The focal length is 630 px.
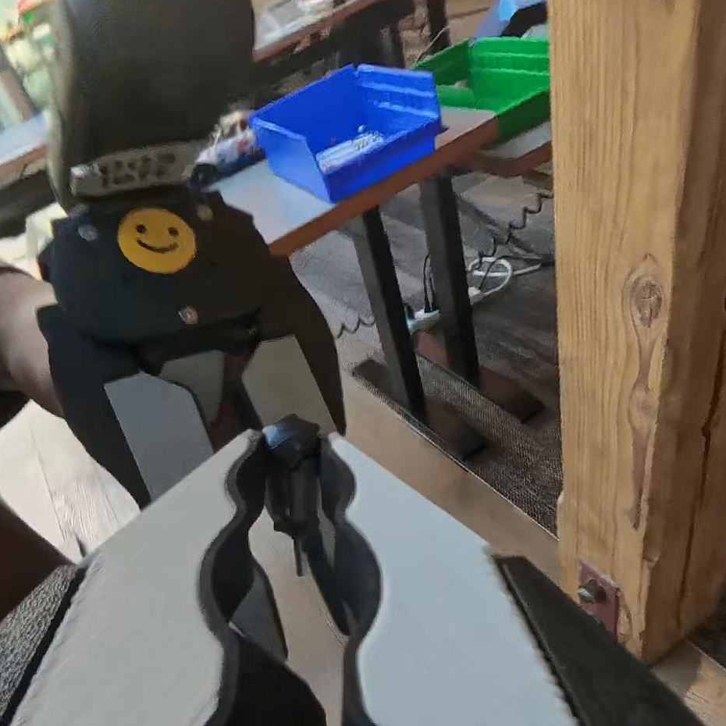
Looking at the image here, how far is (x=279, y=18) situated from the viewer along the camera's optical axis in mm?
2796

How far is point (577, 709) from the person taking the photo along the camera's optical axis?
0.227ft

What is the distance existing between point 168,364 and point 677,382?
2.101 feet

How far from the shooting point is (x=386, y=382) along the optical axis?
6.226ft

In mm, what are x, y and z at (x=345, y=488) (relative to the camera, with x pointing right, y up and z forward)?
(-3, -24, 116)

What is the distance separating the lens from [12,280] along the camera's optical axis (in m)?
0.29

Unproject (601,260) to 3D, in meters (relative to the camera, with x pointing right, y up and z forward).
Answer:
(0.242, 0.096, 0.719)

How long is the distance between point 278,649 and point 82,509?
1863 mm

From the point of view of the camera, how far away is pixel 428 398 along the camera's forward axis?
176.5cm

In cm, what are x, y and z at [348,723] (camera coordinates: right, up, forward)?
(-0.1, -4.1, 6.6)

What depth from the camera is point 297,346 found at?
0.22m

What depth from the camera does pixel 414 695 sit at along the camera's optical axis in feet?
0.23

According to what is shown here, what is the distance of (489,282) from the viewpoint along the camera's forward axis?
2235 mm

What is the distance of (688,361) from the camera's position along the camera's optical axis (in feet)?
2.30
